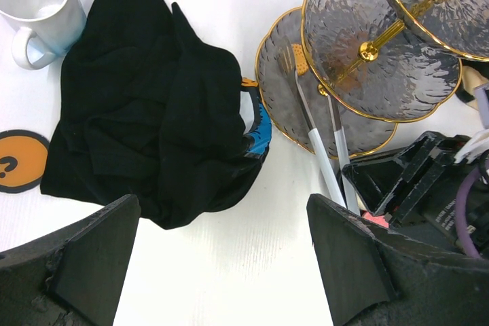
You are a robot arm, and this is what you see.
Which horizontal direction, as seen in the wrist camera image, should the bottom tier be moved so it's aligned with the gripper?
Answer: left
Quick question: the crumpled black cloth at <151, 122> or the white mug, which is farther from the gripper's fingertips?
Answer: white mug
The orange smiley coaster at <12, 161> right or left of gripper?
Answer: left
